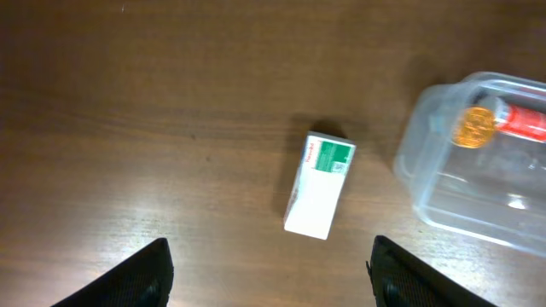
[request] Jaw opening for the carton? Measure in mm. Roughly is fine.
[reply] Approx. 53 mm
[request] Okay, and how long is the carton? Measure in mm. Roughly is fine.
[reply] Approx. 124 mm
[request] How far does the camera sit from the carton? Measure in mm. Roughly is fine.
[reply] Approx. 313 mm
